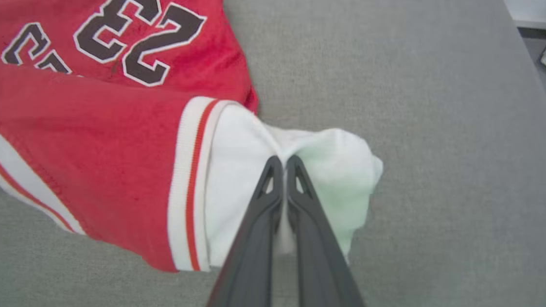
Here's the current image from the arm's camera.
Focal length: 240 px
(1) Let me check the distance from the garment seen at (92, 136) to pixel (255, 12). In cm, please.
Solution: 19.7 centimeters
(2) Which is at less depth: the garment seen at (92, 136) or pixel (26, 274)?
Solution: the garment seen at (92, 136)
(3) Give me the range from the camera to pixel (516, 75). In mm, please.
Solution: 226 millimeters
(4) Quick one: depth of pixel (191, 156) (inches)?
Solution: 4.6 inches
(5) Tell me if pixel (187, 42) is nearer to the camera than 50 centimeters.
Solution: yep
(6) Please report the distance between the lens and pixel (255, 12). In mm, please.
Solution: 244 millimeters
